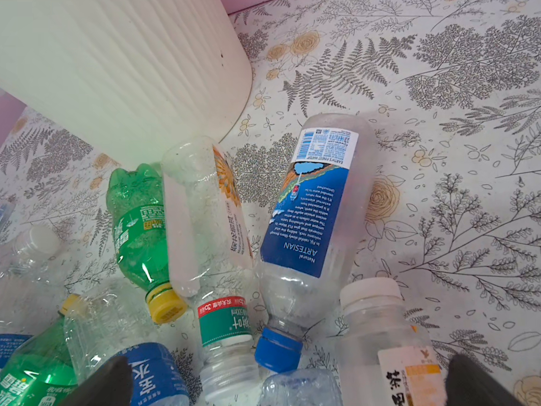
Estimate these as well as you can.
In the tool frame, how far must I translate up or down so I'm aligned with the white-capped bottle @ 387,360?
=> down 0.067 m
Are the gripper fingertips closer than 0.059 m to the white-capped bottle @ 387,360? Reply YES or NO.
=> NO
